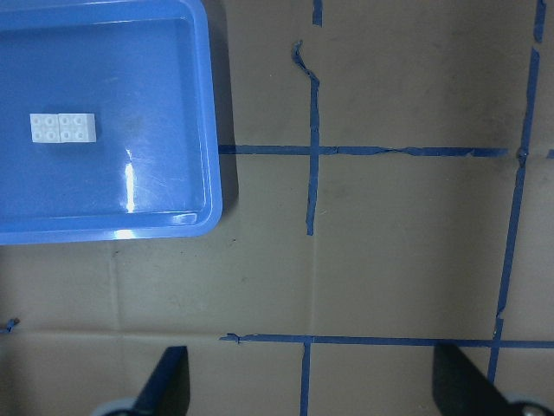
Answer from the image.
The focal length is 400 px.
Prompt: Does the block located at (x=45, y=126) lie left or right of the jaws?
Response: left

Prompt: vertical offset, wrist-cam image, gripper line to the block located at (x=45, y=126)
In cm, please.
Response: 12 cm up

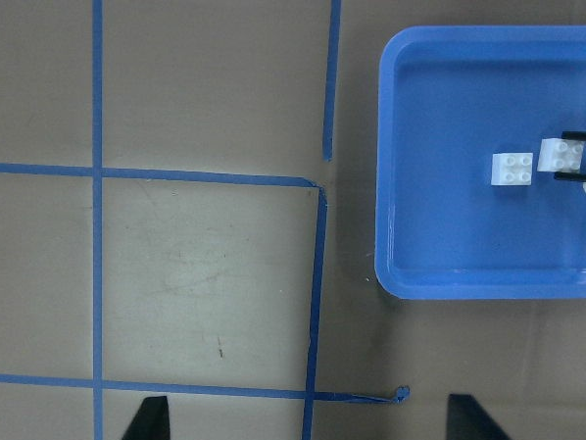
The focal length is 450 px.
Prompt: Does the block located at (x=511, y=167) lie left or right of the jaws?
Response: right

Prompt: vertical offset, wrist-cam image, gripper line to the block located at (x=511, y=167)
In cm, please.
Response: 10 cm up

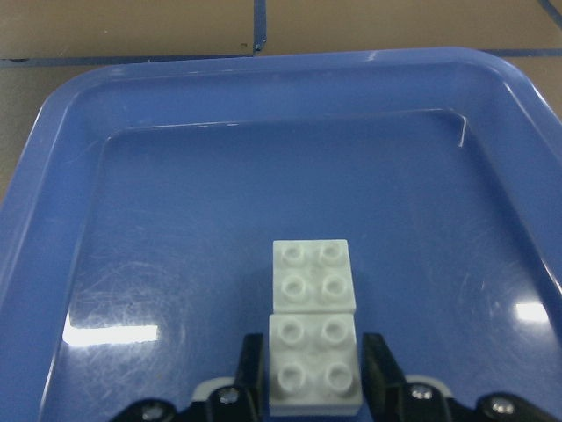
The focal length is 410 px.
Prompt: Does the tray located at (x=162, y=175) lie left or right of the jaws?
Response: left

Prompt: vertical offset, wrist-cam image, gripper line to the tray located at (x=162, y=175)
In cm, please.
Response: 7 cm up

